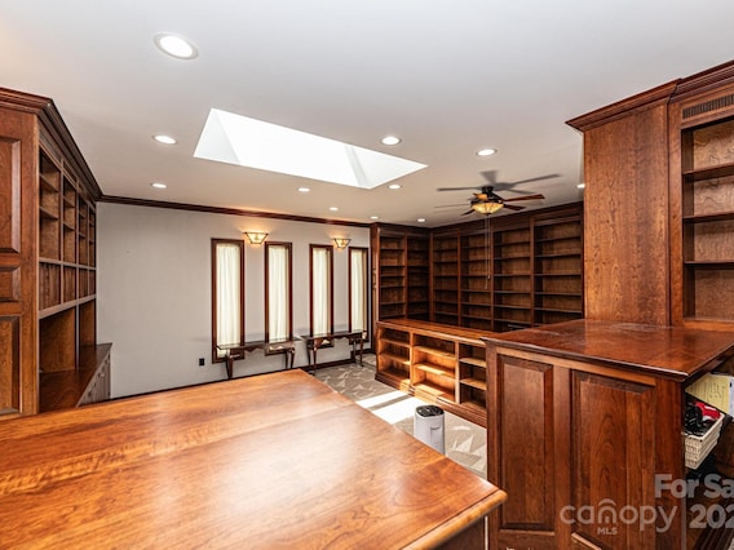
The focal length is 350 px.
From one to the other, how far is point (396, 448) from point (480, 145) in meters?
2.54

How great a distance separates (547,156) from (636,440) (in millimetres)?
2542

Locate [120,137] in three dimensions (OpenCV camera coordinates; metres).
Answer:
(-1.83, -1.03, 2.63)

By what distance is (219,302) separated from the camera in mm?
5194

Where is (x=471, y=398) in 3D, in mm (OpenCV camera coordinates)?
(1165, 1377, 3836)

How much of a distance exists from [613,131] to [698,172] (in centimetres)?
54

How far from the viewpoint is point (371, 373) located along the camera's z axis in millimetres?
5597

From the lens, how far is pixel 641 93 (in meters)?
2.05

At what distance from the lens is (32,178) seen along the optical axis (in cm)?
210

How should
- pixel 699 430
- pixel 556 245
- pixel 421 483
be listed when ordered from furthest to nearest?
pixel 556 245 → pixel 699 430 → pixel 421 483

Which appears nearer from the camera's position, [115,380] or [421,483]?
[421,483]

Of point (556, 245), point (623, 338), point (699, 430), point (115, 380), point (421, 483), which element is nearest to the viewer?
point (421, 483)

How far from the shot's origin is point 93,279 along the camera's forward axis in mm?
4323

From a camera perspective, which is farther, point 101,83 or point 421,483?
point 101,83

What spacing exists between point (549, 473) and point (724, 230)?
1877 millimetres

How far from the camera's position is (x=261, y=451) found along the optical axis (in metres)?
0.94

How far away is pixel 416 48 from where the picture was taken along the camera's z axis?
5.33 ft

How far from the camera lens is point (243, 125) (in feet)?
10.6

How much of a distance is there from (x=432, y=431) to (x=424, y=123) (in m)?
2.16

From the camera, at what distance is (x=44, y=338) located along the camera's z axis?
3.25 m

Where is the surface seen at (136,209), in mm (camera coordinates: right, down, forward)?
(-3021, -855, 4624)

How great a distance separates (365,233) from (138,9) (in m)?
5.39

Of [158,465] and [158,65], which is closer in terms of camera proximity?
[158,465]
